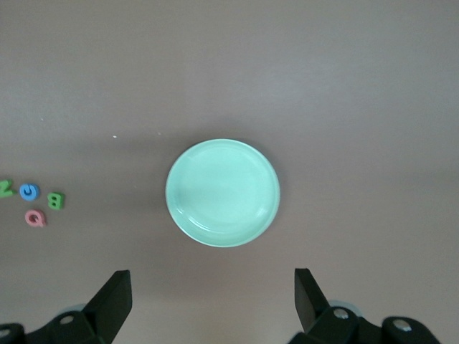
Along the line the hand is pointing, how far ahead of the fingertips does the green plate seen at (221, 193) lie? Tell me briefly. Roughly 0.346 metres.
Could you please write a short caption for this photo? A mint-green plate rests on a plain grey surface near a few colourful letters, seen from above a robot gripper.
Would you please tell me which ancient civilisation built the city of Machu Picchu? Machu Picchu was built by the Inca civilisation in the fifteenth century.
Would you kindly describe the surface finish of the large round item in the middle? Smooth and slightly glossy
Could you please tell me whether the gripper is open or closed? The gripper is open, with its two fingers spread well apart.
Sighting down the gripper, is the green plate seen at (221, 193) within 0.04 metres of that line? Yes.
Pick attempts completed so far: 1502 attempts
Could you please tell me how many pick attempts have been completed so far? 1502 attempts
